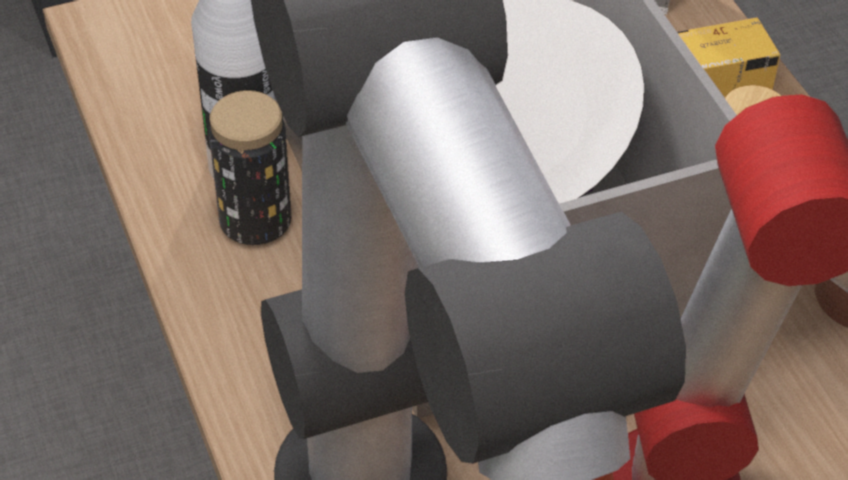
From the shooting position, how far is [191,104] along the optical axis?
5.572 ft

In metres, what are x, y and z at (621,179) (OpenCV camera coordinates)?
(0.193, -0.059, 1.632)

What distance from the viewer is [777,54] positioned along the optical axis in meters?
1.643

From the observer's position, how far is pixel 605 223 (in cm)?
89.2

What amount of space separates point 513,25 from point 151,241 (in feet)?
1.298

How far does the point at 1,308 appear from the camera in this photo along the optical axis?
105.08 inches

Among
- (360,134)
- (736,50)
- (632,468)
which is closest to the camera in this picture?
(360,134)

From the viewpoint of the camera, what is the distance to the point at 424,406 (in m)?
1.433

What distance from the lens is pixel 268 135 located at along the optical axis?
1.472 metres

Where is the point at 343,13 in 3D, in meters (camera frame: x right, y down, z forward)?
(-0.043, -0.120, 0.886)

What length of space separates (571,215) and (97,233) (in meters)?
1.604

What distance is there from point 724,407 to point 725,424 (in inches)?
0.55

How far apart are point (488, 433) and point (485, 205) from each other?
0.119 meters

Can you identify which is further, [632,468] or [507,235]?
[632,468]

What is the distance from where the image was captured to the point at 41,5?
297.1 centimetres

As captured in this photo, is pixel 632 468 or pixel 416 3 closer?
pixel 416 3

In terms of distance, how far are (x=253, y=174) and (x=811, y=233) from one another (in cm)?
58.3

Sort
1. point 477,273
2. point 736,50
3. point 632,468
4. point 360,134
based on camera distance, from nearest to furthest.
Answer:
point 477,273 < point 360,134 < point 632,468 < point 736,50

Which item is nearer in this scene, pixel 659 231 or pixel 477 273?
pixel 477 273

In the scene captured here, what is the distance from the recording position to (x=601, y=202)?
1318 millimetres

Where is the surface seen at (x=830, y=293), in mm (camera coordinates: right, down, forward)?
(367, 48, 1508)

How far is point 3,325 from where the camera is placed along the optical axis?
2.646 meters

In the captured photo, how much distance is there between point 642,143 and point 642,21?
12.8cm
